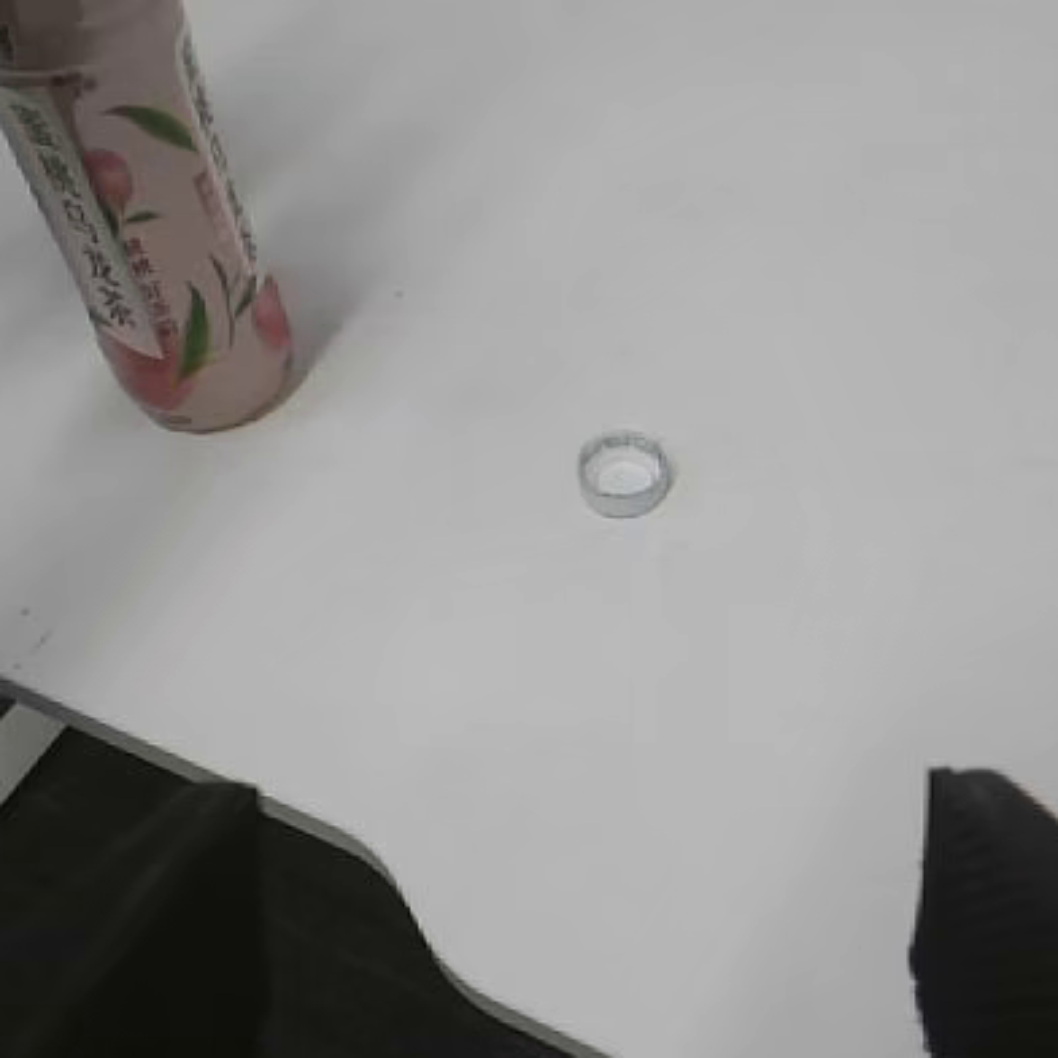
1. Is the cap more than 1 cm wide, edge to edge?
A. Yes B. No
A. Yes
2. From the camera, how far is the table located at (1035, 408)?
A. 44.8 cm B. 30.3 cm
A. 44.8 cm
3. Give me the range from the camera to the bottle.
A. 109.0 cm B. 65.1 cm C. 38.9 cm
C. 38.9 cm
4. In this picture, how far from the camera is the cap?
A. 44.2 cm B. 176.2 cm C. 88.2 cm D. 351.7 cm
A. 44.2 cm
